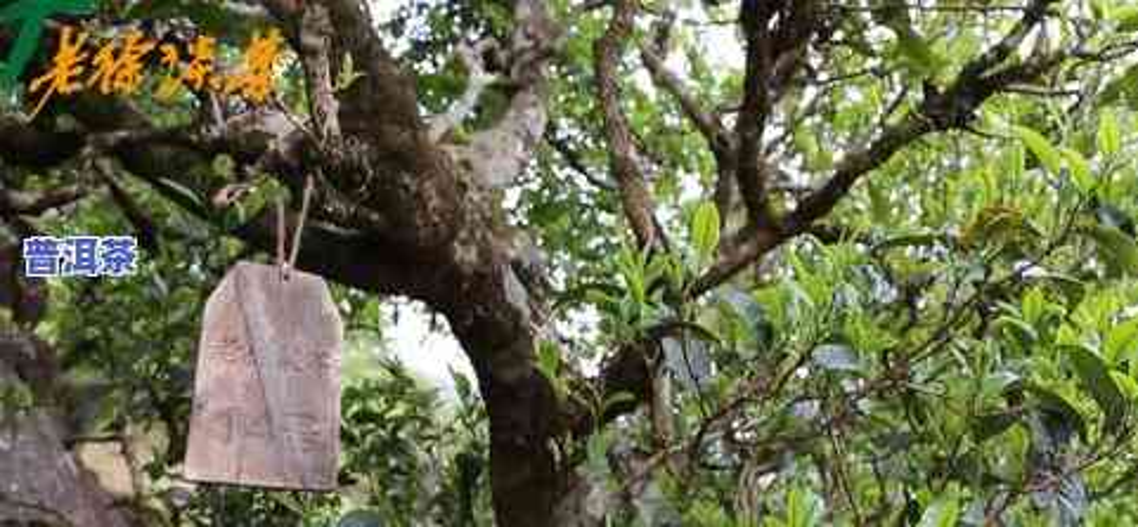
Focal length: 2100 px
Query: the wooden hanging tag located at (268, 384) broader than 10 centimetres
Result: yes
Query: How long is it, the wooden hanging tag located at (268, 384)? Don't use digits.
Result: nineteen centimetres
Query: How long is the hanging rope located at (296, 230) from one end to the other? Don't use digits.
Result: ten centimetres
